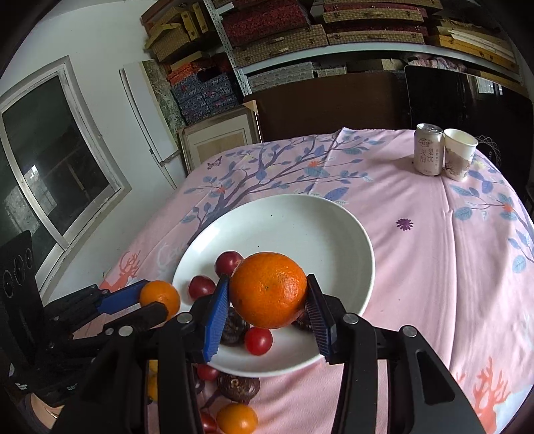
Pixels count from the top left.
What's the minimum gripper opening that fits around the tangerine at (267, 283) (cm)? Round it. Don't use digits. four centimetres
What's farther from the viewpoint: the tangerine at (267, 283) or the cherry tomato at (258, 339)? the cherry tomato
